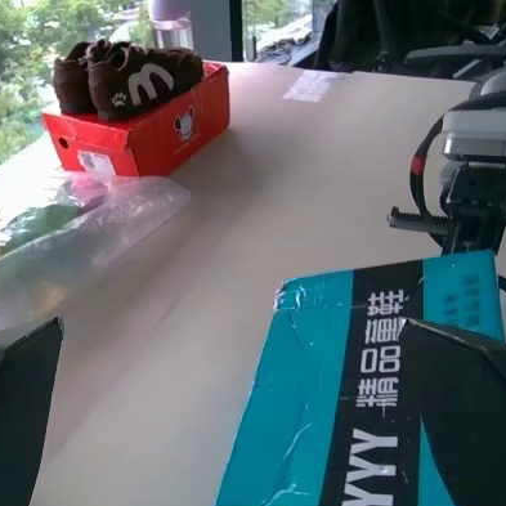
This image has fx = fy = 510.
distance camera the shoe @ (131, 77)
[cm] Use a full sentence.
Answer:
The shoe @ (131, 77) lies at roughly 56.6 centimetres from the camera.
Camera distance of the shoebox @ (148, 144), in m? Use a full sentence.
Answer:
The range from the camera to the shoebox @ (148, 144) is 0.591 metres.
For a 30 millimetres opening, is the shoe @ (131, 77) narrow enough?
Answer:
no
